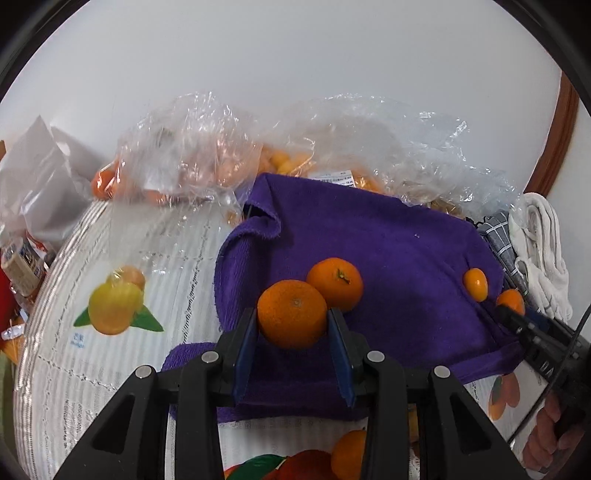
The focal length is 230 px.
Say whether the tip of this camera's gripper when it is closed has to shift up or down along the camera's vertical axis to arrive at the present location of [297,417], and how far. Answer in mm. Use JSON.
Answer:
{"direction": "down", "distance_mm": 67}

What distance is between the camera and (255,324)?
0.109 meters

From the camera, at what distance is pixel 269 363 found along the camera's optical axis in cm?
13.2

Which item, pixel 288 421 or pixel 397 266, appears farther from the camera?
pixel 397 266

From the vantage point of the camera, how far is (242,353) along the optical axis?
0.082 m

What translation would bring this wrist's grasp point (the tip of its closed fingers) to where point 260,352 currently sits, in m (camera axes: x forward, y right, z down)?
(0.004, -0.020, 0.027)

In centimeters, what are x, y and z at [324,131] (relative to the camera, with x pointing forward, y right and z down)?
(25.8, 4.1, -16.0)

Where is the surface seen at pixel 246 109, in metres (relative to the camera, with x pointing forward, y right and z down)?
(0.271, -0.064, -0.209)

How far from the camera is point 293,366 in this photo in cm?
13.6

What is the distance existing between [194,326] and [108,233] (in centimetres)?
15.0

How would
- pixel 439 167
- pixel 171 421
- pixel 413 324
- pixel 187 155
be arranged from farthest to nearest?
pixel 439 167 > pixel 187 155 > pixel 413 324 > pixel 171 421

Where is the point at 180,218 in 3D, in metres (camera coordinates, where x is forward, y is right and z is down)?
(0.212, -0.115, -0.039)

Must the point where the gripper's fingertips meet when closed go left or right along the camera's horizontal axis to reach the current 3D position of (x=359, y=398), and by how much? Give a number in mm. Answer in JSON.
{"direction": "right", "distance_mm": 23}

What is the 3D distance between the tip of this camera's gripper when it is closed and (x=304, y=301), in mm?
22

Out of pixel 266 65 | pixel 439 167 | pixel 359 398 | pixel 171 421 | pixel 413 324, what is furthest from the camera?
pixel 439 167

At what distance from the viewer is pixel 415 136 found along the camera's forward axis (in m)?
0.270

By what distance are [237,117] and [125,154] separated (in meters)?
0.136

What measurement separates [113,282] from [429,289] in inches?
11.87

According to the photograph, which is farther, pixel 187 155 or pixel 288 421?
pixel 187 155

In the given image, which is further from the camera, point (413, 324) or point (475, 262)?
point (475, 262)

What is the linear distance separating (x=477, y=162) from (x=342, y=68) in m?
0.302

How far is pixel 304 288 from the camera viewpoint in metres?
0.120

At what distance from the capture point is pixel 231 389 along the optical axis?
0.067 meters

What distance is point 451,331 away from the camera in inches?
6.83

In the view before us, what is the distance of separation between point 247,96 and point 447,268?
0.348 meters

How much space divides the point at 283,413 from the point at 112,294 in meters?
0.159

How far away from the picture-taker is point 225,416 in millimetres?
103
